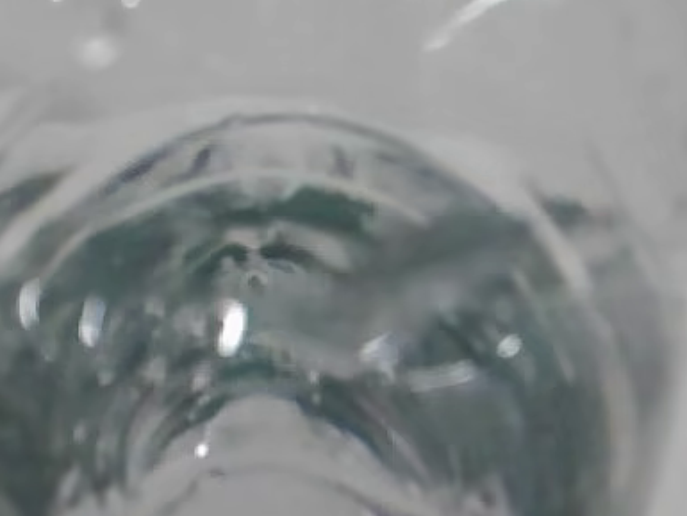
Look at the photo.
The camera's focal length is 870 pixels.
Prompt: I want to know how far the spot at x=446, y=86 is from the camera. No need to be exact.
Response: The depth is 371mm.

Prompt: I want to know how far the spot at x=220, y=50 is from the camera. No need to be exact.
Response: The depth is 370mm.

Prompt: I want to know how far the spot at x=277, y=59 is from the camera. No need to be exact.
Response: The depth is 370mm.

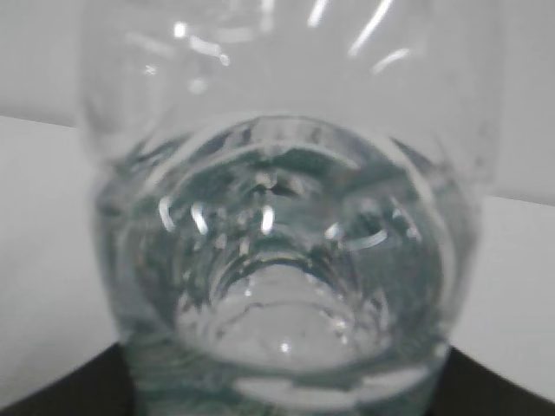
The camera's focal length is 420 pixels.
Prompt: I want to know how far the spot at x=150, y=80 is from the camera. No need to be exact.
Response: The depth is 390mm.

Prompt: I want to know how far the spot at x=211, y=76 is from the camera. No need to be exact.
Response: The depth is 381mm.

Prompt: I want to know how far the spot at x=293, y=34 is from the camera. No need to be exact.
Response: The depth is 353mm.

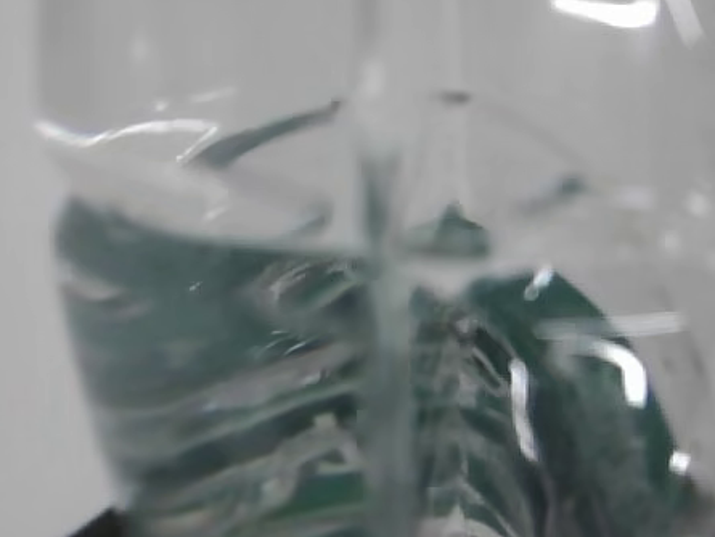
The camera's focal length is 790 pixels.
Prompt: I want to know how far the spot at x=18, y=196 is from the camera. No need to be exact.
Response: The depth is 319mm.

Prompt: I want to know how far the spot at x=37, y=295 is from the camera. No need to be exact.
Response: The depth is 334mm.

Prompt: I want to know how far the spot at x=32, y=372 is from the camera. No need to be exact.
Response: The depth is 333mm.

